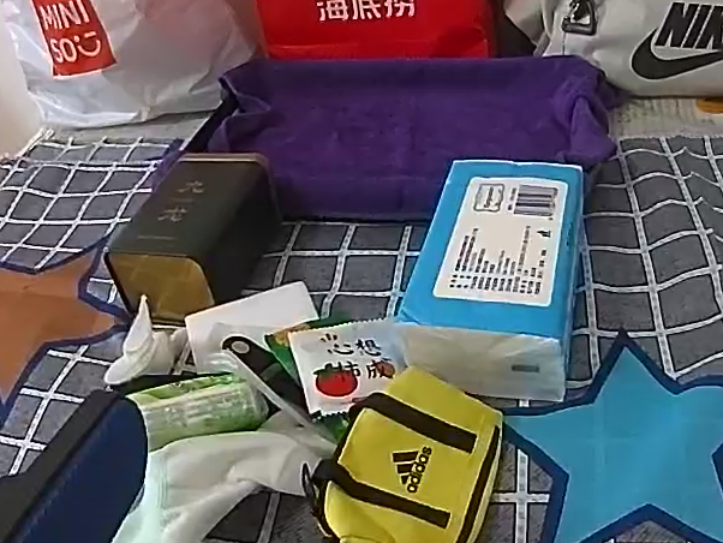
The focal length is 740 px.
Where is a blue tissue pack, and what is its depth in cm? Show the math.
Location: (501, 266)
Edges: (414, 269), (575, 286)
Span in the image = sqrt((575 - 414)^2 + (286 - 269)^2) = 162 px
True span ≈ 9.2 cm
Distance = focal length * true span / span in the image = 740 * 9.2 / 162 = 42.0 cm
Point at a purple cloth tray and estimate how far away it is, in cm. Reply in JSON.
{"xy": [411, 127], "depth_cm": 65.6}
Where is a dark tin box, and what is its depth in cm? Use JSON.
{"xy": [195, 242], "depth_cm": 44.7}
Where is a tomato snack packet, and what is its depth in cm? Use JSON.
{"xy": [345, 368], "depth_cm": 39.4}
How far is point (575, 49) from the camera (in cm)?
68.0
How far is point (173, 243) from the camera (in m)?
0.45
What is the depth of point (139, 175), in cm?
63.4
